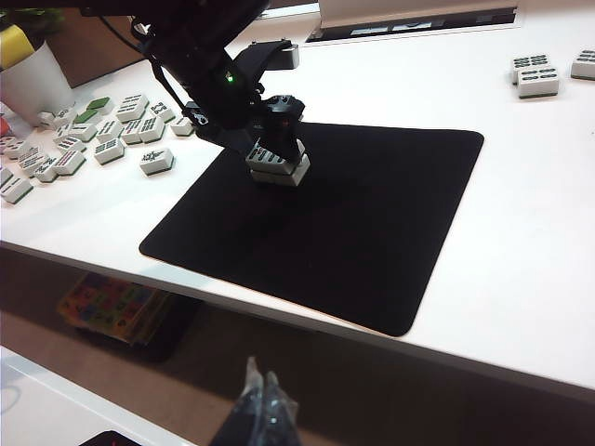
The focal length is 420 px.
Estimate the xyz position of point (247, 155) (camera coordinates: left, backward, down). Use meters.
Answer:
(0.071, -0.547, -0.086)

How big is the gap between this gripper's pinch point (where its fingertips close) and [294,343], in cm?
120.3

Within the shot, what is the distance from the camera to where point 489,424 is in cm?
97.9

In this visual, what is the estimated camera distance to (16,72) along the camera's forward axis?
83.7cm

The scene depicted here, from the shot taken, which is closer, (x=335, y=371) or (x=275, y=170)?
(x=275, y=170)

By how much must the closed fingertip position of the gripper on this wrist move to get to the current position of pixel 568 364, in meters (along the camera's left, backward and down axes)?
(-0.207, -0.221, 0.070)

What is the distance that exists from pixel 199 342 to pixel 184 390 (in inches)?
5.96

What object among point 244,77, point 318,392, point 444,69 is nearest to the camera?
point 244,77

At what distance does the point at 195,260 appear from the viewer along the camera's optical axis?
506mm

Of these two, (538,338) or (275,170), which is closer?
(538,338)

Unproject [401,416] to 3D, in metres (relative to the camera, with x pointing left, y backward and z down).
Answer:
(-0.241, -1.040, 0.478)

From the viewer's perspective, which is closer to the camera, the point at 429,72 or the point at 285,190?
the point at 285,190

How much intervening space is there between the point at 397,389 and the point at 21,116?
109.3 cm

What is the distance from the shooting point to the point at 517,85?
1.763 ft

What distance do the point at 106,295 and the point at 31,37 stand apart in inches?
29.83

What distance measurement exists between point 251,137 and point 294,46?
0.372 feet

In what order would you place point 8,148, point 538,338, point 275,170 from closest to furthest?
1. point 538,338
2. point 275,170
3. point 8,148

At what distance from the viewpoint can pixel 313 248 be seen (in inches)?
18.27

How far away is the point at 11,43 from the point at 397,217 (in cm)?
81.6

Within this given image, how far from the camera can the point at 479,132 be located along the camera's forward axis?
518mm

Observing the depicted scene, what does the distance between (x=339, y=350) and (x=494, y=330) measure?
0.896 metres

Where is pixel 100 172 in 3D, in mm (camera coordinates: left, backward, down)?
(343, -722, -84)

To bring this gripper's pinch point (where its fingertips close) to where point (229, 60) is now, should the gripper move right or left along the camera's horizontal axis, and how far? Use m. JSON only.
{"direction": "left", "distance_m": 0.064}

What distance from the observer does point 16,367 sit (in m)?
0.523

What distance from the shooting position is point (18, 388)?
49.4 cm

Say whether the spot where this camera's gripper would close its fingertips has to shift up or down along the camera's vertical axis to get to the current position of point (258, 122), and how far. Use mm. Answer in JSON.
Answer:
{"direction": "up", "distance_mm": 143}

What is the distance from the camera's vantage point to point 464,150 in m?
0.501
